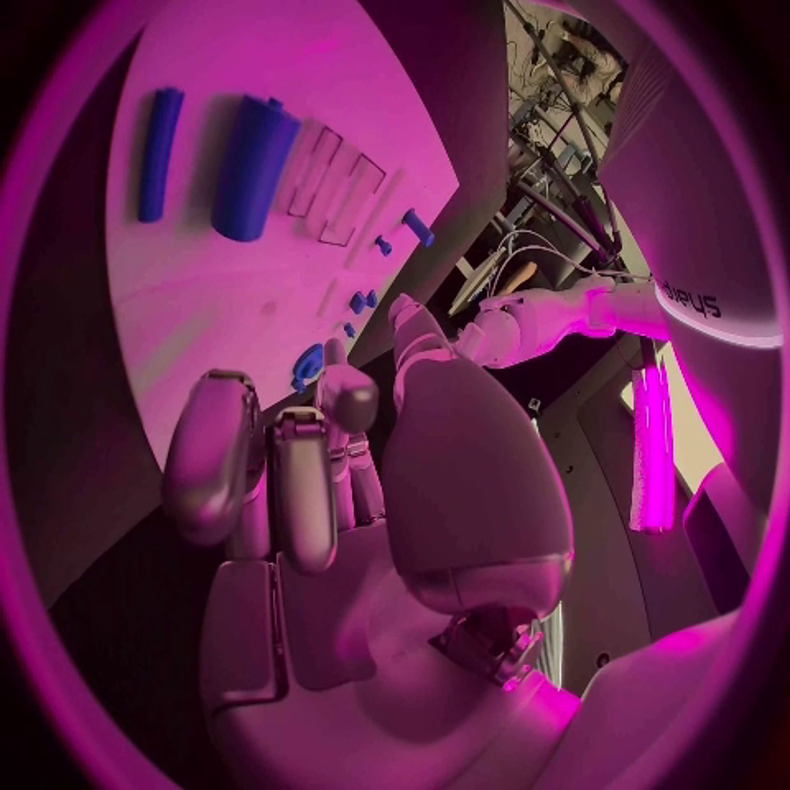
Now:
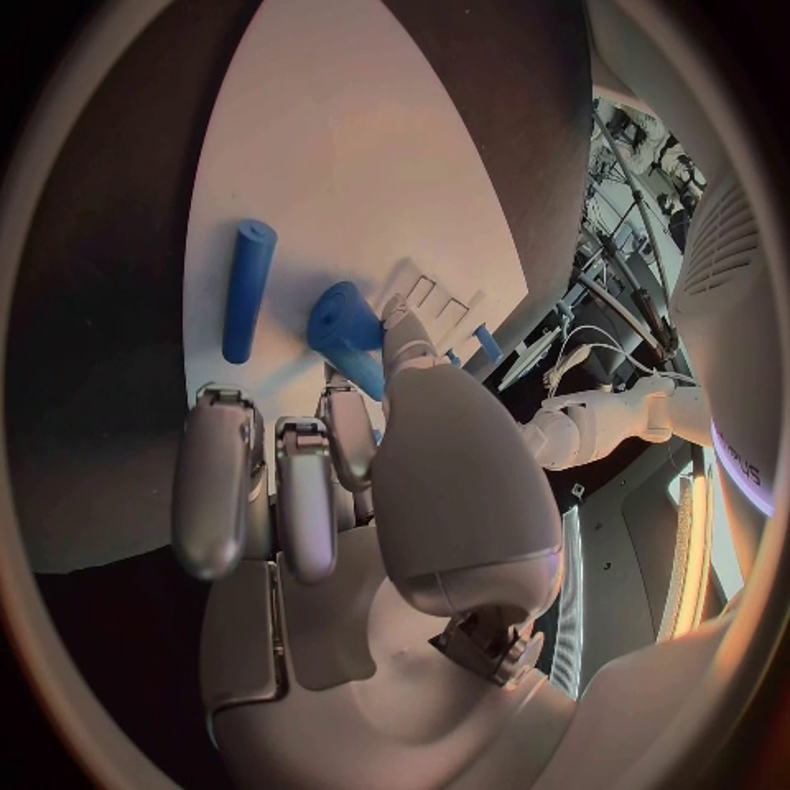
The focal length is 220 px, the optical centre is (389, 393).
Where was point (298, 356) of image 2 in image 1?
[212, 228]
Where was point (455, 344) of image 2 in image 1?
[385, 230]
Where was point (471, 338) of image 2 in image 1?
[402, 226]
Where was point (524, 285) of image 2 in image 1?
[453, 177]
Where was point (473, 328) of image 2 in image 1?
[401, 212]
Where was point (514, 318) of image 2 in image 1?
[449, 217]
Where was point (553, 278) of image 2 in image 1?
[486, 176]
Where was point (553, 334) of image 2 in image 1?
[499, 254]
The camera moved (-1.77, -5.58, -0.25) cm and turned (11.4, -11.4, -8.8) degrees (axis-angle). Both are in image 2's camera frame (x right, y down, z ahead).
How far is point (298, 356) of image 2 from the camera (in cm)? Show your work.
In image 1: (212, 228)
Lens distortion: too large to triangulate
Depth by eye: about 13.4 cm
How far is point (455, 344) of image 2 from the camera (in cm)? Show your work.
In image 1: (385, 230)
Lens distortion: too large to triangulate
Depth by eye: about 26.6 cm
